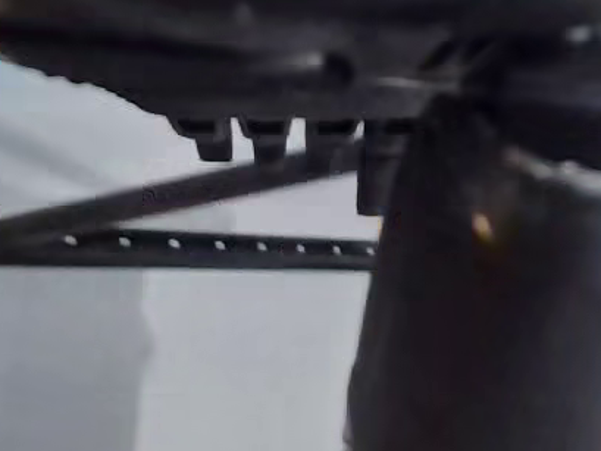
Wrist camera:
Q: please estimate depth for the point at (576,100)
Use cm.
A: About 5.4 cm
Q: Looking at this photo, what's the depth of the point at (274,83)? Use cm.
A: About 6.2 cm
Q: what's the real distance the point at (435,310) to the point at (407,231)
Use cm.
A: About 1.1 cm
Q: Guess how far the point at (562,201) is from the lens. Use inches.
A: About 1.8 in
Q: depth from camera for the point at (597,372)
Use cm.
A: About 4.9 cm
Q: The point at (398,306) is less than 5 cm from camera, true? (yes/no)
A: No
